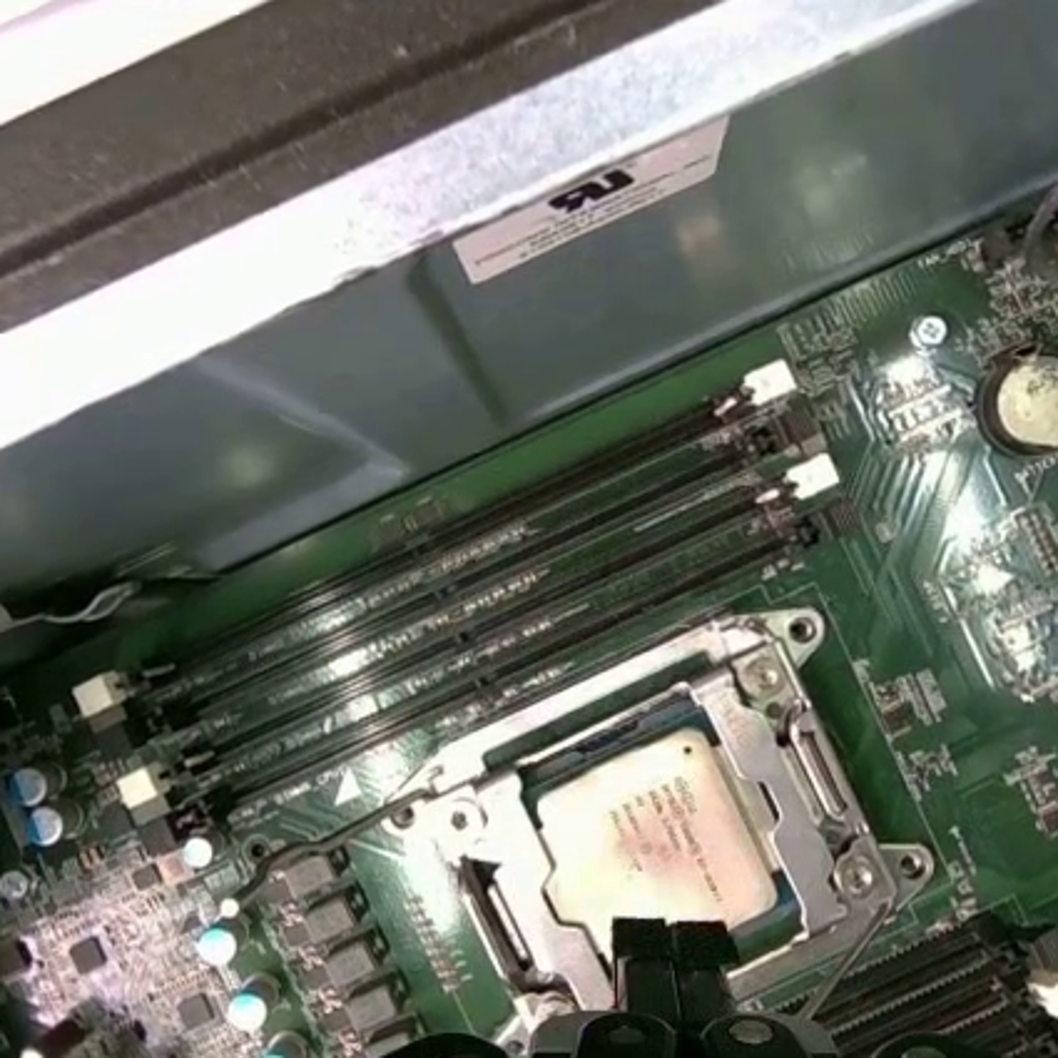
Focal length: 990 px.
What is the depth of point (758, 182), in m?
0.122
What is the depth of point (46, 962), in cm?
21.0
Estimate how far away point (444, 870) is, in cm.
21.0
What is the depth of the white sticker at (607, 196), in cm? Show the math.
True span ≈ 3.0 cm
Edges: (461, 264), (721, 144)
Span in the image = √((721 − 461)² + (264 − 144)²) = 286 px
Distance from the camera = focal length × true span ÷ span in the image = 990 × 3.0 ÷ 286 = 10.4 cm
